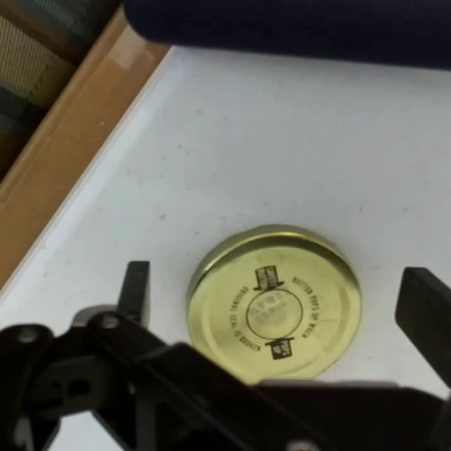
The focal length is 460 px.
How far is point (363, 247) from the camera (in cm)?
17.5
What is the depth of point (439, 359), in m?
0.14
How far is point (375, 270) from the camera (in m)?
0.18
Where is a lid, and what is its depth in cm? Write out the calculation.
Position in the image: (275, 289)
Endpoints: (188, 310), (360, 295)
Apparent size = sqrt((360 - 188)**2 + (310 - 295)**2) = 173 px
Real size ~ 6.4 cm
Depth = focal length * real size / apparent size = 460 * 6.4 / 173 = 17.0 cm
